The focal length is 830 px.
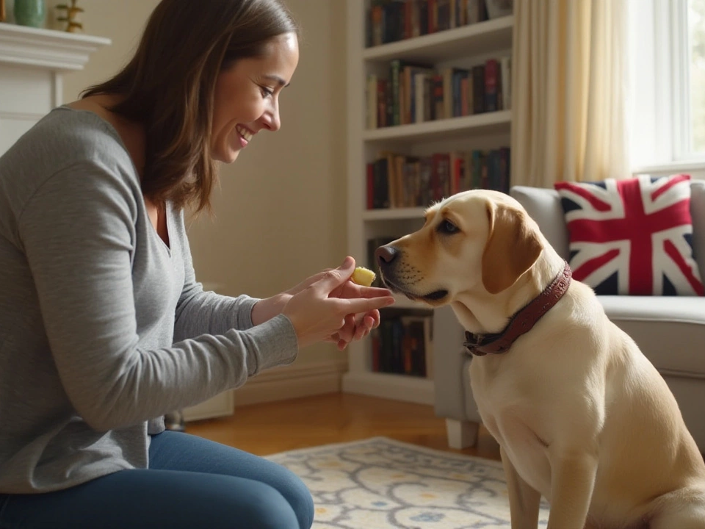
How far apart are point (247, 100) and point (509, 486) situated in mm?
879

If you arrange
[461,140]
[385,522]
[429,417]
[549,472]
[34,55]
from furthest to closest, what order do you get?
[461,140]
[429,417]
[34,55]
[385,522]
[549,472]

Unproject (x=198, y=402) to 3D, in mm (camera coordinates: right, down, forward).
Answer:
(-205, 184, 1106)

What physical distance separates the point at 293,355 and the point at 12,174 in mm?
428

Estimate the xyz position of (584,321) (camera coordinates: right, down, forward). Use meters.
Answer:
(0.40, 0.10, 1.42)

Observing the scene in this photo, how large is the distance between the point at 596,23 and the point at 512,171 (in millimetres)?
678

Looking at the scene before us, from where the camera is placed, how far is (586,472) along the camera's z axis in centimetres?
136

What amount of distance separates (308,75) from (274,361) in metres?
3.37

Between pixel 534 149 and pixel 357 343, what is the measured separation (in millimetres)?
1434

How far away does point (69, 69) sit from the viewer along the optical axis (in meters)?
3.09

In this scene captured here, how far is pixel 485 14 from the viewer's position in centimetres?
384

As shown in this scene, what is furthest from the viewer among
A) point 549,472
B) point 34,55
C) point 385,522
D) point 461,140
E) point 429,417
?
point 461,140

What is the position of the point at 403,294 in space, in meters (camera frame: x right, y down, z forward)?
(0.09, 0.06, 1.52)

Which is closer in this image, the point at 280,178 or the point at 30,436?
the point at 30,436

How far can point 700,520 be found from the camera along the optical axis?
1.40 m

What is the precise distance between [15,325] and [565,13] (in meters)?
2.86

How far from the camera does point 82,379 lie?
982 mm

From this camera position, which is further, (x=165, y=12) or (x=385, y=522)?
(x=385, y=522)

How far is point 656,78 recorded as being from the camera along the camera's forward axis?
3.56 metres

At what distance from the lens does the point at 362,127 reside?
423 cm

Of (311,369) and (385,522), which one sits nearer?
(385,522)

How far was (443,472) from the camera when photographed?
8.40 feet

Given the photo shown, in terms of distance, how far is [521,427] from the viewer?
4.74 ft
